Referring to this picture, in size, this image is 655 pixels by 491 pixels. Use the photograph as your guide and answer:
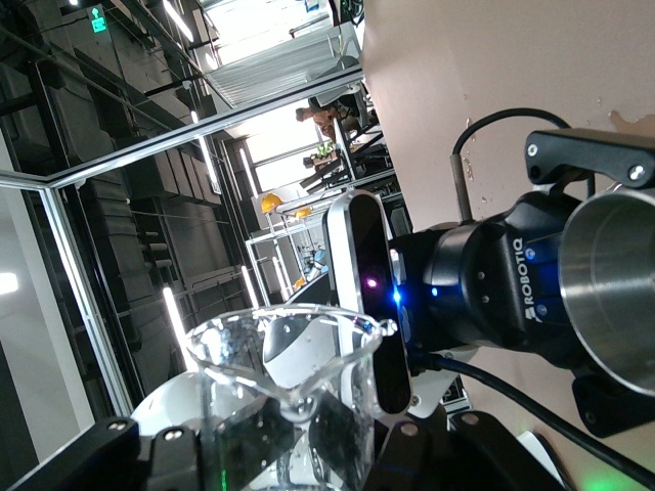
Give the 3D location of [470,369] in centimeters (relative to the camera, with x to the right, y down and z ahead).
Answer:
(7.5, 6.5, 21.0)

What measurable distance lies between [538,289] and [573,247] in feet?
0.073

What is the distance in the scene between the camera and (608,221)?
14.0cm

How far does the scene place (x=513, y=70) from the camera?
412mm

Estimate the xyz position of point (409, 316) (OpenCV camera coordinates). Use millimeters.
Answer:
(42, 36, 206)

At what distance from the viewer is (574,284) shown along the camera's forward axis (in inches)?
6.13

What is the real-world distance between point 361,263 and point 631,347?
0.349 ft

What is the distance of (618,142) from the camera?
123mm

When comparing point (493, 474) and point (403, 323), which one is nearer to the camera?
point (493, 474)

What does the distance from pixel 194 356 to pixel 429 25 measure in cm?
64.1

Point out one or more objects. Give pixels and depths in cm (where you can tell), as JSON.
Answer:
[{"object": "steel cup", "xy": [617, 291], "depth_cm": 14.6}, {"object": "beaker", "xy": [291, 361]}]

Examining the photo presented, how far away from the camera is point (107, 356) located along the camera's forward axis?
135.2 centimetres

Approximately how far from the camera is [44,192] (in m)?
1.320

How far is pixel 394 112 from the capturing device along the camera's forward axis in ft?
3.332

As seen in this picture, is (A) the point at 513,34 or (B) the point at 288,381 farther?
(A) the point at 513,34

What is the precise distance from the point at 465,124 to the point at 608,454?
51.8cm

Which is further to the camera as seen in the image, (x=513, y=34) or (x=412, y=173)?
(x=412, y=173)

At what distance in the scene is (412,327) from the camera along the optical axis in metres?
0.206
